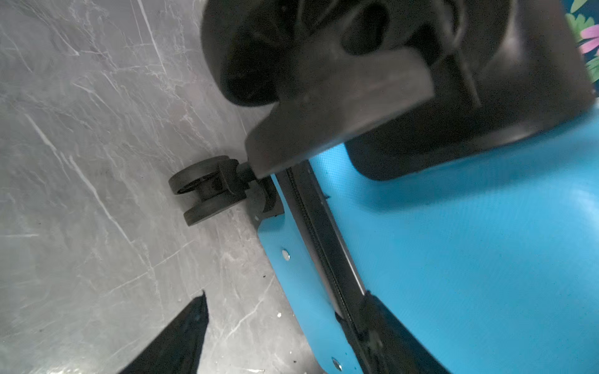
Input: How far off is the spot at (x=265, y=64) from whoever took this picture? Use cm. Just the number.
Output: 6.7
Input: What's the camera's distance to the spot at (x=288, y=290)? Use cm. Just the number.
Output: 21.2
Input: For the log: distance between the spot at (x=265, y=64) and the spot at (x=414, y=274)? Use cm. Just the number.
Output: 10.0
Input: Distance to the spot at (x=86, y=189) exceeds distance to the spot at (x=528, y=267) by how much? Use cm. Just the number.
Output: 11.4
Input: Camera-to-spot at (x=414, y=274) range? Use cm. Just the number.
Output: 9.3
Input: I'm wondering how far the spot at (x=86, y=189) is from the spot at (x=288, y=290). Use cm. Just the number.
Output: 19.9
Input: What's the camera depth reading for the spot at (x=238, y=267)? Use cm. Just the number.
Output: 22.4
Input: If I'm looking through this camera, how far away is the spot at (x=376, y=96)? Use cm. Just the number.
Output: 4.3
